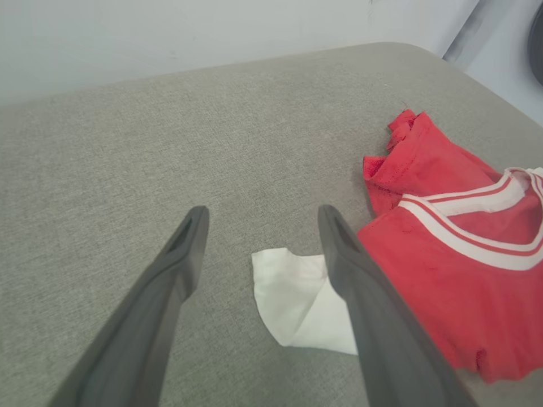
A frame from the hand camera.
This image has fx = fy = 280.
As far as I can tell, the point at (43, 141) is 234 mm from the camera.
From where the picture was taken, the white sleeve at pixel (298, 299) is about 177 mm away.
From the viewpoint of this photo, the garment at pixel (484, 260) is 181 mm away.
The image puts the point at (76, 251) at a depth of 177 mm.
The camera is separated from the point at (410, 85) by 397 mm.
